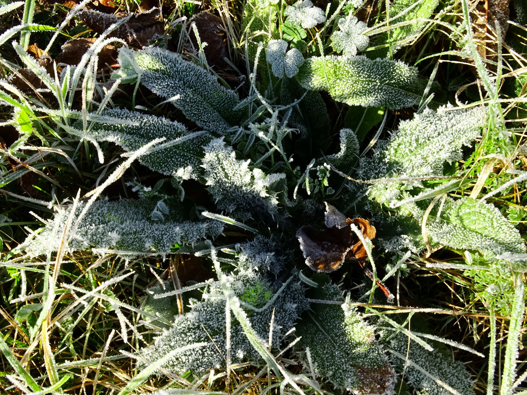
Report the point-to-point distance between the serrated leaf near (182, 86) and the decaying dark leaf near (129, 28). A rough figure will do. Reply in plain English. The Euclidean distance from the serrated leaf near (182, 86) to the decaying dark leaf near (129, 28) measures 79 millimeters.
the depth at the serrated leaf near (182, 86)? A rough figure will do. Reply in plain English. The camera sees the serrated leaf near (182, 86) at a depth of 330 millimeters.
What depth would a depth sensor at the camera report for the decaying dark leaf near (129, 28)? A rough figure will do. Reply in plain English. The camera sees the decaying dark leaf near (129, 28) at a depth of 376 millimeters.
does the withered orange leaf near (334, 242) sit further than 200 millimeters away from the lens Yes.
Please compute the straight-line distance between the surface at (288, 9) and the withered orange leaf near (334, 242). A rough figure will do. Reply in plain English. In the real scene, the surface at (288, 9) and the withered orange leaf near (334, 242) are separated by 148 millimeters, point to point.
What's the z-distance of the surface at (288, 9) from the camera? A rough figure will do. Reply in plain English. From where the picture was taken, the surface at (288, 9) is about 348 millimeters away.
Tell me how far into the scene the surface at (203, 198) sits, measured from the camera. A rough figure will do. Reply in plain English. In camera coordinates, the surface at (203, 198) has a depth of 365 millimeters.
